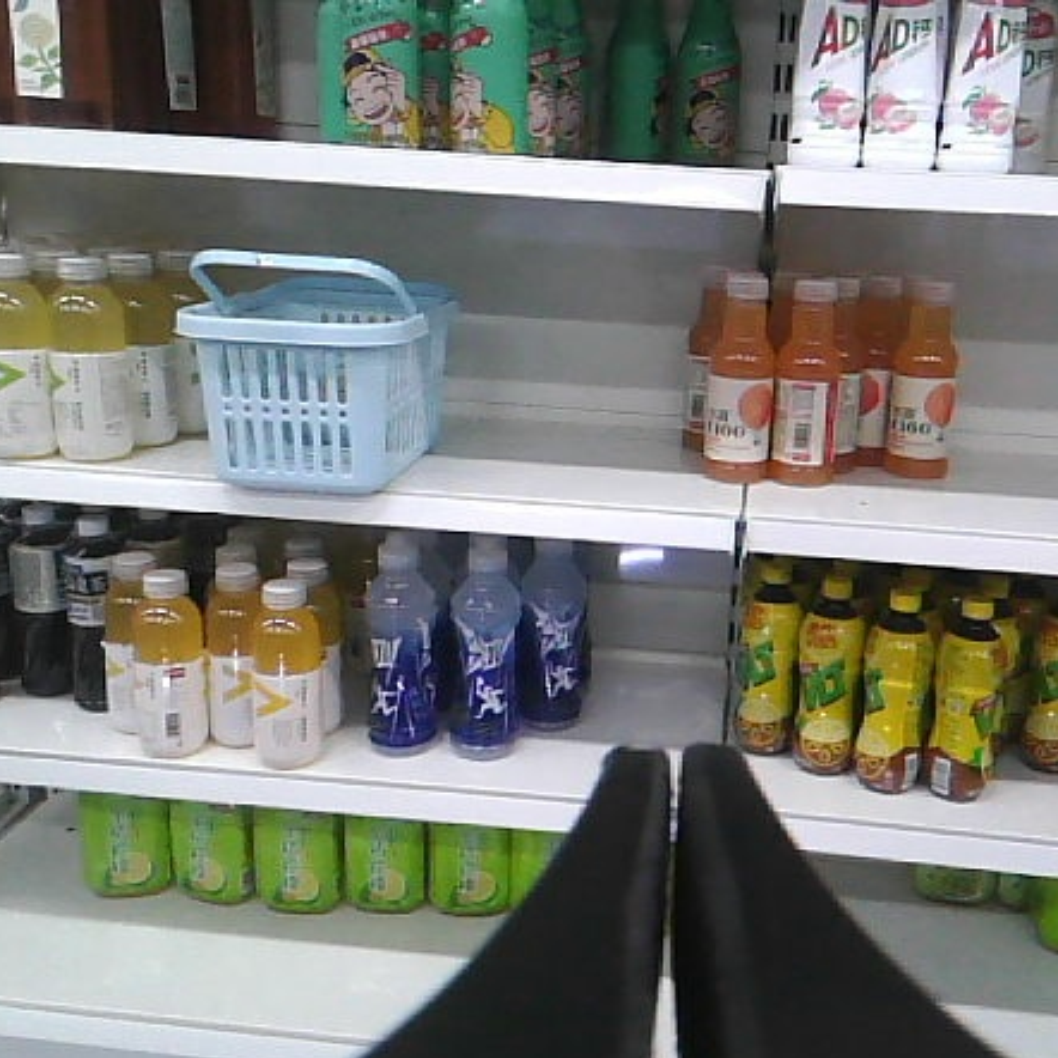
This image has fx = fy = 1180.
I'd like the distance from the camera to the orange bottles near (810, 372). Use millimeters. I'd say 1124mm.
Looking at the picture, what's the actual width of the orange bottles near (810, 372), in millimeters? 59mm wide.
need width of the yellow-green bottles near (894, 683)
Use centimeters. That'd be about 6.2cm.
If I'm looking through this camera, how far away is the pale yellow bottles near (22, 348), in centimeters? I'd estimate 107.2cm.
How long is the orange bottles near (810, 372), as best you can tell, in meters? Around 0.196m, longest side.
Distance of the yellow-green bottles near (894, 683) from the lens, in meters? Estimated at 1.147m.
